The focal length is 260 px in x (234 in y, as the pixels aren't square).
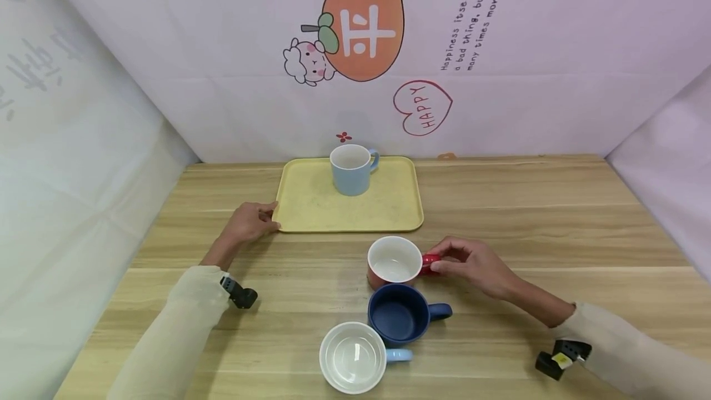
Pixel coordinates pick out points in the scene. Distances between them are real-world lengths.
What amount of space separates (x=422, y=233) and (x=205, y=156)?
56.7 centimetres

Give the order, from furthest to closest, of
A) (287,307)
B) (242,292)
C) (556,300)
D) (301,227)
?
(301,227) > (287,307) > (242,292) > (556,300)

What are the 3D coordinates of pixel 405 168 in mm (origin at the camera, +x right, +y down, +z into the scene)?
(130, -78, 605)

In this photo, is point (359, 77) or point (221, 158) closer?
point (359, 77)

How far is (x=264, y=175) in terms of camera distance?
2.065 feet

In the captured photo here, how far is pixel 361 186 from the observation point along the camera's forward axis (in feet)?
1.89

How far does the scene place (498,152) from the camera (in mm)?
612

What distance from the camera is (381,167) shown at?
61.8cm

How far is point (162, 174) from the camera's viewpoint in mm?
574

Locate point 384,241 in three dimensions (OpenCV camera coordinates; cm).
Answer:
(5.4, 7.1, 39.8)

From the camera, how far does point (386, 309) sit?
40.7 cm

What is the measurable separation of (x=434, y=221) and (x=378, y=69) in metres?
0.33

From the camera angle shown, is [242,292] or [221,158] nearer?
[242,292]

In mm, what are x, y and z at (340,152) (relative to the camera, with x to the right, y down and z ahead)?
(-17, -102, 520)

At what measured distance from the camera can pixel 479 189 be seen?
571 mm

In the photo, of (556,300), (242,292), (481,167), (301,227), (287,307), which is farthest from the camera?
(481,167)

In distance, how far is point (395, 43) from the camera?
411 mm

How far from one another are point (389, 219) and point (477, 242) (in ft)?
0.59

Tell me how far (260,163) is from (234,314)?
15.29 inches

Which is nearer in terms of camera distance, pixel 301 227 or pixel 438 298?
pixel 438 298

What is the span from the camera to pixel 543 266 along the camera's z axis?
464mm

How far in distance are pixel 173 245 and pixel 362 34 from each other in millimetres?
544

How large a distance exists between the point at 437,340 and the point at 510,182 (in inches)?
15.66
